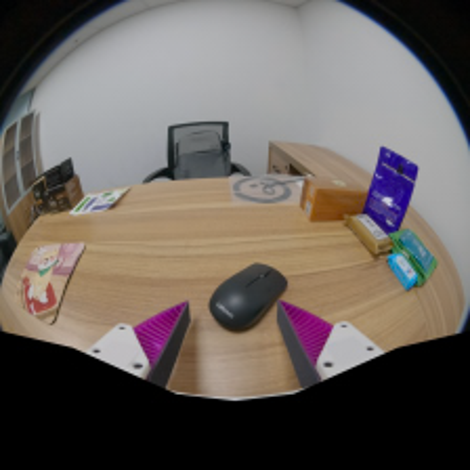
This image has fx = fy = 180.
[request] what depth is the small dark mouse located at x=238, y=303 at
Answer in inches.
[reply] ~7.4 in
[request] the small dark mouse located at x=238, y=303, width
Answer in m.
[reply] ~0.054 m
